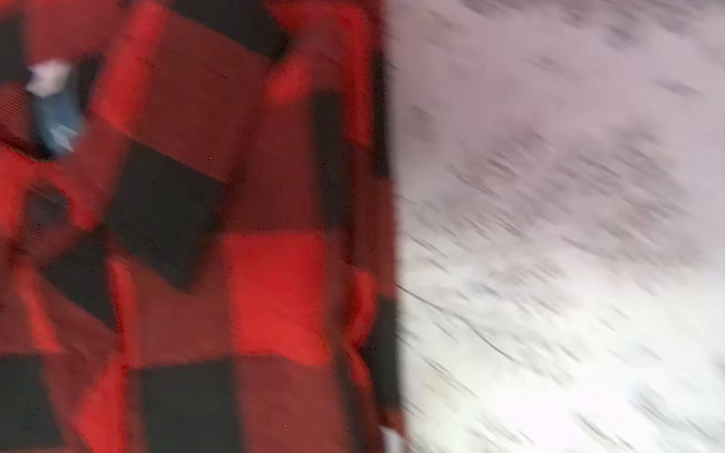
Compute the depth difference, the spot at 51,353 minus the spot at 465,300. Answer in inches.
1.7 inches.
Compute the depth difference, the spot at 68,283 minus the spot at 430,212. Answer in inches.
1.2 inches.
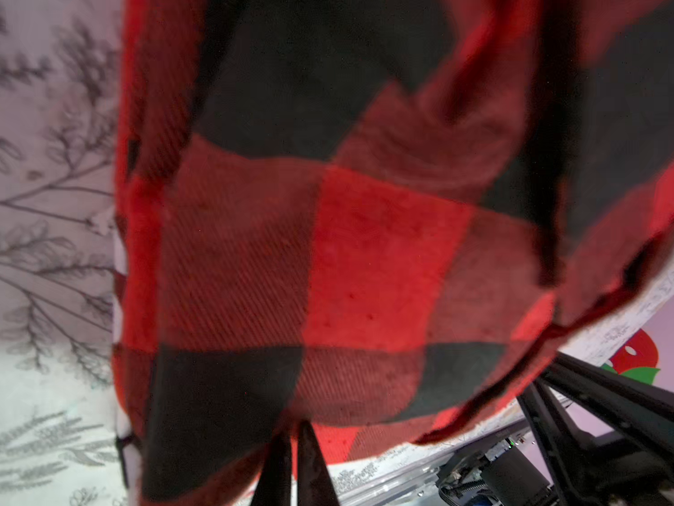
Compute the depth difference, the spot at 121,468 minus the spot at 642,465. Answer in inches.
-1.7 inches.
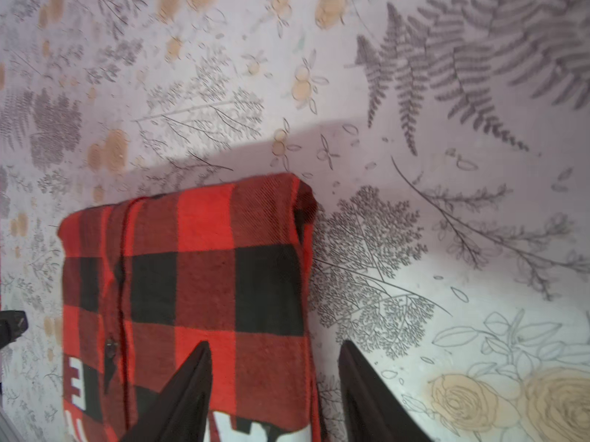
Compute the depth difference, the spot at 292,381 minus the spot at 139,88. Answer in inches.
-4.1 inches.
